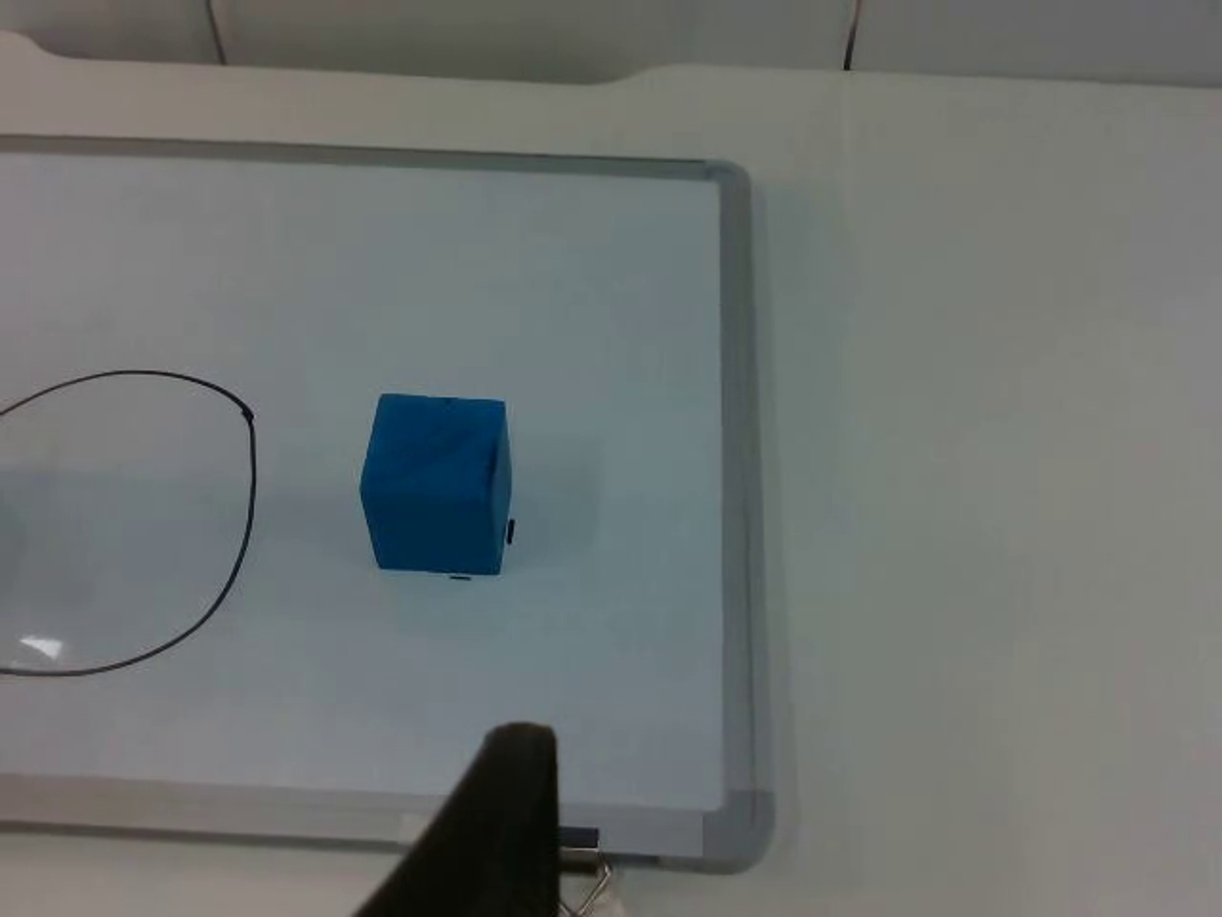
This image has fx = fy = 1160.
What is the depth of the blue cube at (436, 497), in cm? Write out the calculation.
Physical size ~ 6.8 cm
Edge pixels: (432, 572), (442, 399)
Apparent size = sqrt((442 - 432)**2 + (572 - 399)**2) = 173 px
Distance = focal length * physical size / apparent size = 1160 * 6.8 / 173 = 45.6 cm
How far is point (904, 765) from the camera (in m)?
0.413
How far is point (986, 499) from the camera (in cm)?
49.2
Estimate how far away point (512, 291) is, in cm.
57.2
